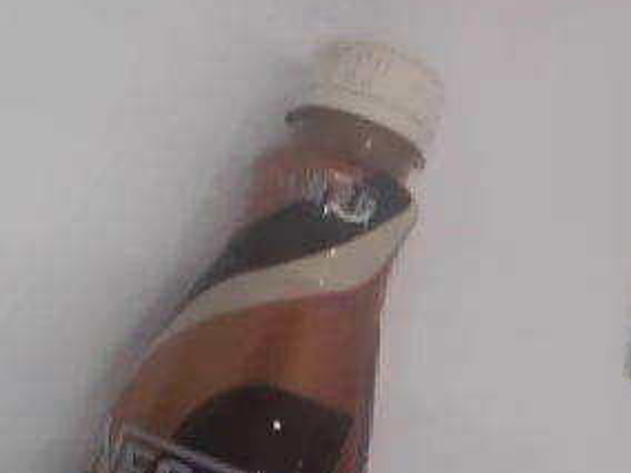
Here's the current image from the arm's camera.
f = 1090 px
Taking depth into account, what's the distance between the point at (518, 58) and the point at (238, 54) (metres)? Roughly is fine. Looks like 0.07 m.
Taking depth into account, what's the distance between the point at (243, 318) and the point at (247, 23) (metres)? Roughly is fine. Looks like 0.09 m.
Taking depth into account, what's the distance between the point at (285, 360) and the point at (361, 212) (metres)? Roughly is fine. Looks like 0.04 m.
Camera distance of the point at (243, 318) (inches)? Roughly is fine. 9 in or so.
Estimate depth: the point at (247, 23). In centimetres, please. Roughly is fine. Roughly 27 cm from the viewpoint.
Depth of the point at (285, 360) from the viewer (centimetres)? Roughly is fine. The camera is 21 cm from the point at (285, 360).
